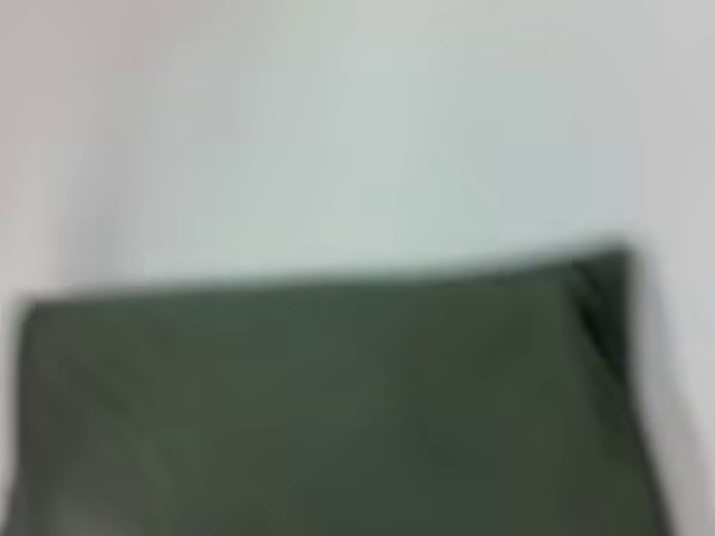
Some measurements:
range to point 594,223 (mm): 280
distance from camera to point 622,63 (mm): 291
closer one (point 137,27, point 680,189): point 680,189
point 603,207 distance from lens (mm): 280
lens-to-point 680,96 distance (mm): 273
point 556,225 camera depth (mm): 290
